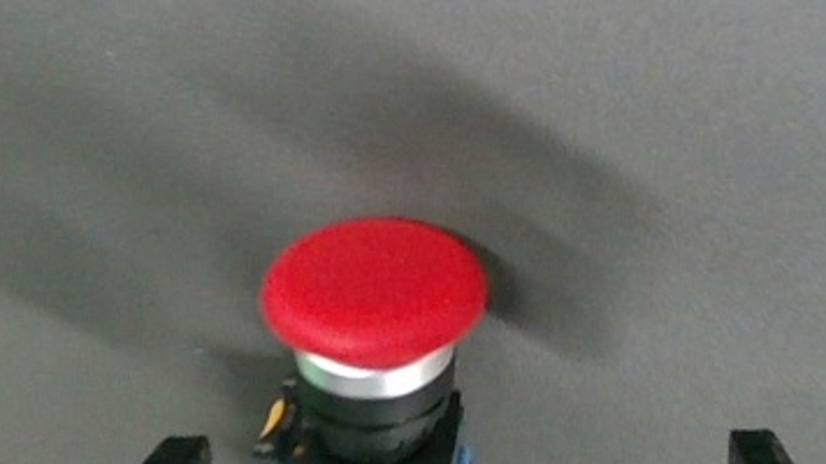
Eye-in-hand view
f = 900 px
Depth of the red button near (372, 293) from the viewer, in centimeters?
15.4
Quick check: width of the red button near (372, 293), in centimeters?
3.9
